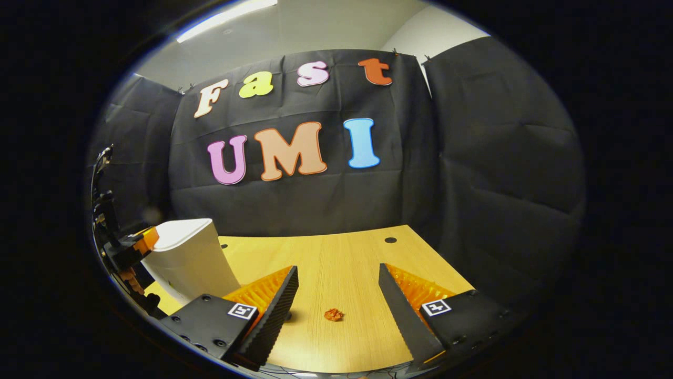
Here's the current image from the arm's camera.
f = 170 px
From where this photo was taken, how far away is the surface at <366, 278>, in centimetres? 46.4 cm
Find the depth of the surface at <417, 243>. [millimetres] 647 mm
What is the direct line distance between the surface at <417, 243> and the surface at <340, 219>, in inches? 16.0 in
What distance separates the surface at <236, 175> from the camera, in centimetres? 84.5 cm
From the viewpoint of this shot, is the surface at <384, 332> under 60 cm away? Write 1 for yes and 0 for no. 1
